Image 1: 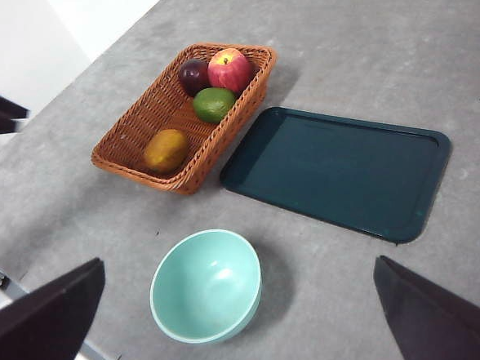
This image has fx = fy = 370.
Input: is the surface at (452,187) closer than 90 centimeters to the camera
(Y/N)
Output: Y
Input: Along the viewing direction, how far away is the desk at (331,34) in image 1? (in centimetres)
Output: 66 centimeters
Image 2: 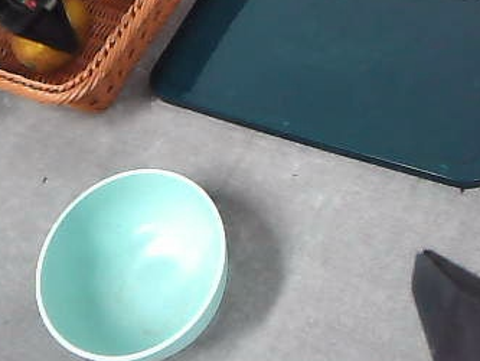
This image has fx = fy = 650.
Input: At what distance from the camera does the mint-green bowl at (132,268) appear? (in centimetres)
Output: 43 centimeters
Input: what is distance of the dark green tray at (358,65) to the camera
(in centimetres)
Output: 48 centimeters
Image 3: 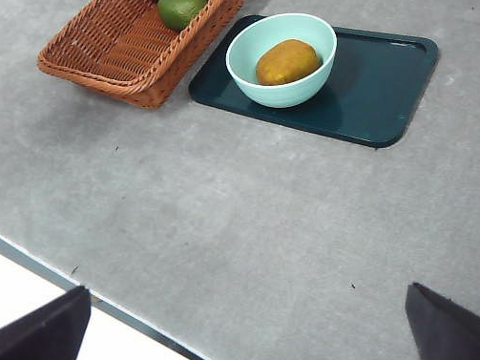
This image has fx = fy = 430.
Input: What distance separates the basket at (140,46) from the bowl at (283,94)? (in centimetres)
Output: 27 centimeters
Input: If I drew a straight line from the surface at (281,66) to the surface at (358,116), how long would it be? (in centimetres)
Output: 10 centimeters
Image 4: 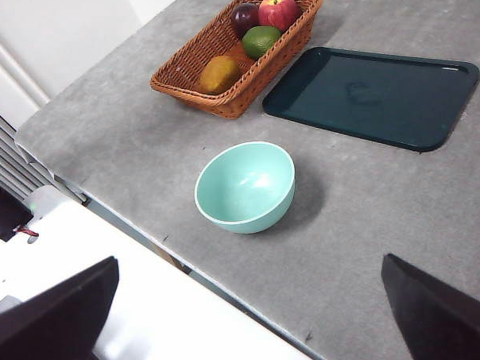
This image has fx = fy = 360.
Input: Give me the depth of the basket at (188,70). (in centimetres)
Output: 65 centimeters
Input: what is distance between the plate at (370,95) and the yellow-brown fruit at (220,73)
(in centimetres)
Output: 23 centimeters
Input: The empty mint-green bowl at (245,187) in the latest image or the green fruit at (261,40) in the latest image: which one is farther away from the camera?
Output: the green fruit
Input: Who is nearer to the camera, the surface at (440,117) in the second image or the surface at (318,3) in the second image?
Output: the surface at (440,117) in the second image
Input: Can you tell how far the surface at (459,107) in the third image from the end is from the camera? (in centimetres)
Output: 44 centimeters
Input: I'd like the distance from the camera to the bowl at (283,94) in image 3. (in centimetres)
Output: 45 centimeters
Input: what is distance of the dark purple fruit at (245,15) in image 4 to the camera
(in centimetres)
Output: 64 centimeters
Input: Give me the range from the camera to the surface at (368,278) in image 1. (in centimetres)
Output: 38 centimeters
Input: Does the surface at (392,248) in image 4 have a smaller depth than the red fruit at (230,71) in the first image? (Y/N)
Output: Y
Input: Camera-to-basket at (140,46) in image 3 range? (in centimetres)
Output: 62 centimeters
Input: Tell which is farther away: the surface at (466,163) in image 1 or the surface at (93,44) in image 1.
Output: the surface at (93,44) in image 1
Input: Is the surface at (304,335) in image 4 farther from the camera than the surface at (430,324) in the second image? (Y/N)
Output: Y
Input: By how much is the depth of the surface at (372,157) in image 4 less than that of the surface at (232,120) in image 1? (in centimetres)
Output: 7 centimeters
